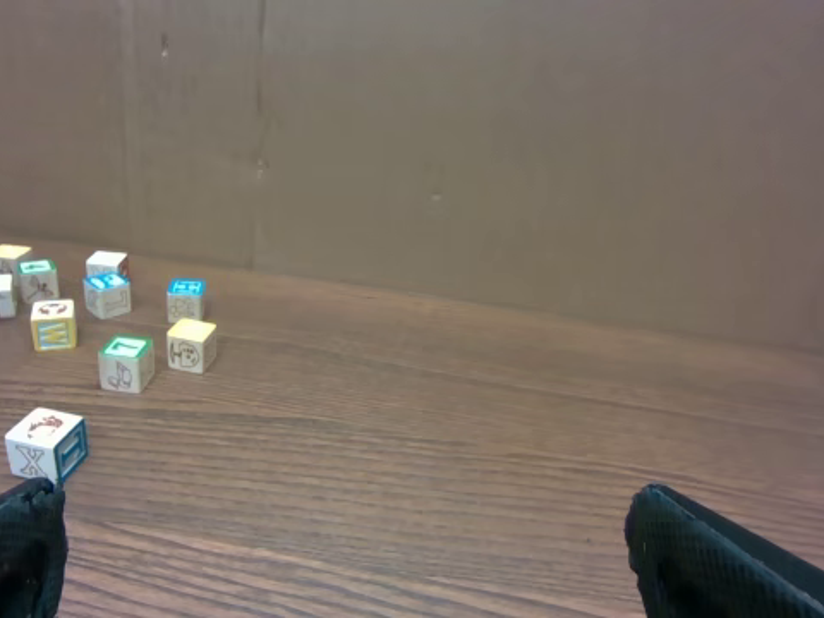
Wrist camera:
* **width (the cream cube near (105,285)) (millimetres):** 38
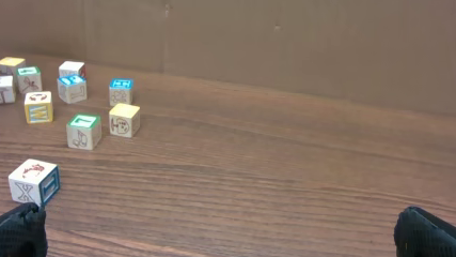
* **width (the white cube near (71,82)) (millimetres):** 36
